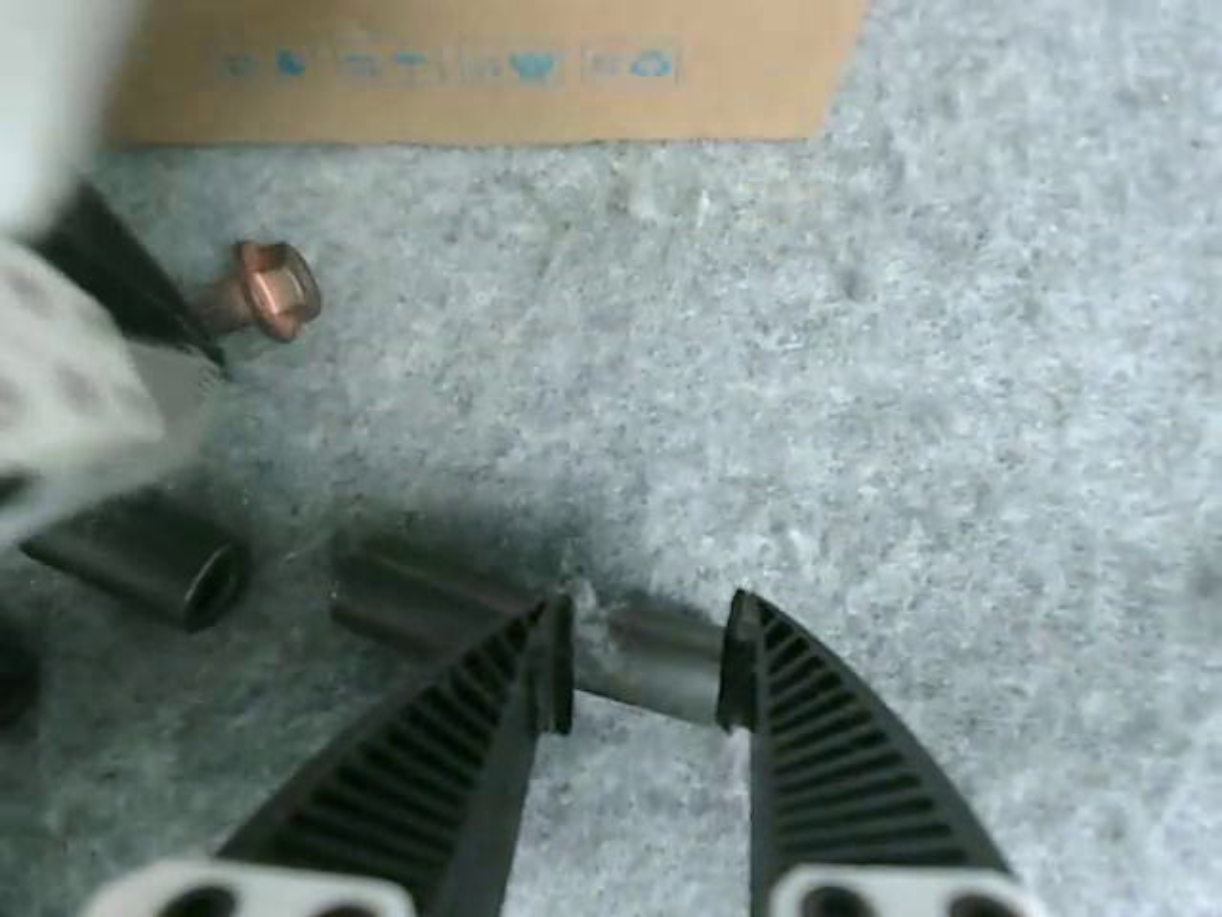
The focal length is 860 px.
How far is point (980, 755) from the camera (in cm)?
15.7
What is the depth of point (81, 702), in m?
0.156
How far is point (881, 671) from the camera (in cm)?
16.2
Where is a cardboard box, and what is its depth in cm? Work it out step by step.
Pixel: (226, 71)
Edge pixels: (126, 71), (839, 71)
Apparent size = 839 - 126 = 713 px
Actual size ~ 13.4 cm
Distance from the camera = focal length * actual size / apparent size = 860 * 13.4 / 713 = 16.2 cm
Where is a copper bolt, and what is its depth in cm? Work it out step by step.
Pixel: (270, 291)
Edge pixels: (259, 325), (266, 245)
Apparent size = sqrt((266 - 259)**2 + (325 - 245)**2) = 80 px
Actual size ~ 1.5 cm
Distance from the camera = focal length * actual size / apparent size = 860 * 1.5 / 80 = 16.1 cm
